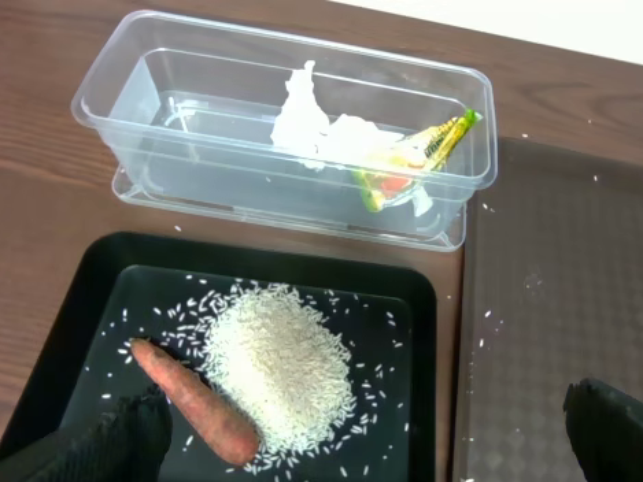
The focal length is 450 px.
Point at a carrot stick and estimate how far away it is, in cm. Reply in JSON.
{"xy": [220, 425], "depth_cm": 29.9}
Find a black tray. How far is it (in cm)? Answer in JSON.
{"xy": [137, 267], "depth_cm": 37.2}
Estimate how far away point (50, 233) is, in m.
0.381
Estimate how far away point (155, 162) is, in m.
0.361
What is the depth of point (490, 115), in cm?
36.9
